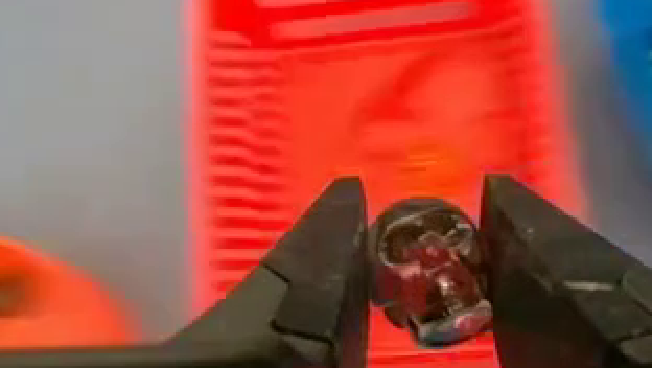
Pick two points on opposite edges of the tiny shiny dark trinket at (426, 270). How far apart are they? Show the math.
True size ≈ 2.1 cm
Opposite edges: (414, 200), (440, 348)
Apparent size = √((440 - 414)² + (348 - 200)²) = 150 px
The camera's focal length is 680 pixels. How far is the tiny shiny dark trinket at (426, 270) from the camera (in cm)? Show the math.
Depth = focal length × true size / apparent size = 680 × 2.1 / 150 = 9.5 cm
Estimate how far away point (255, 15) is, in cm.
25.3
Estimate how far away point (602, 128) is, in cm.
25.9
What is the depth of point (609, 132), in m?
0.26
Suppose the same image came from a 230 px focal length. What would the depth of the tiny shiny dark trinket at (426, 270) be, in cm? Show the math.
Depth = focal length × true size / apparent size = 230 × 2.1 / 150 = 3.2 cm
